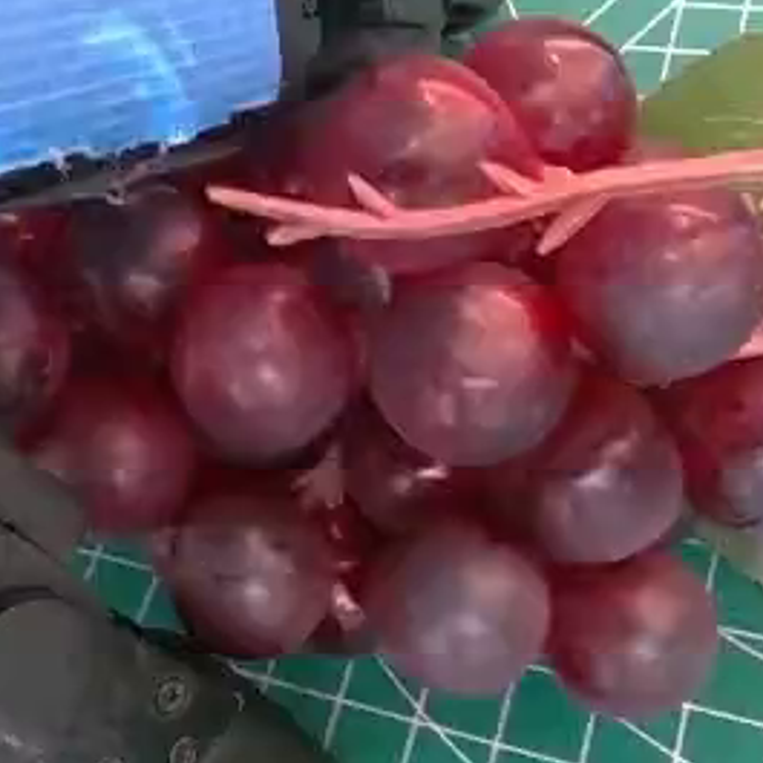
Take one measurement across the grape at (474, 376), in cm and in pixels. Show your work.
True span ≈ 1.8 cm
Edges: (439, 270), (503, 462)
Span in the image = √((503 − 439)² + (462 − 270)²) = 202 px
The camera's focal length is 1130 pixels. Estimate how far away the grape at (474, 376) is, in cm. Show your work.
Distance = focal length × true span ÷ span in the image = 1130 × 1.8 ÷ 202 = 10.1 cm
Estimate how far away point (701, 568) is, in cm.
13.0
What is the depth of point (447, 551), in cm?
10.5
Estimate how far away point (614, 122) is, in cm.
10.4
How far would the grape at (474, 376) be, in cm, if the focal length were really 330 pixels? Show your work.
Distance = focal length × true span ÷ span in the image = 330 × 1.8 ÷ 202 = 2.9 cm
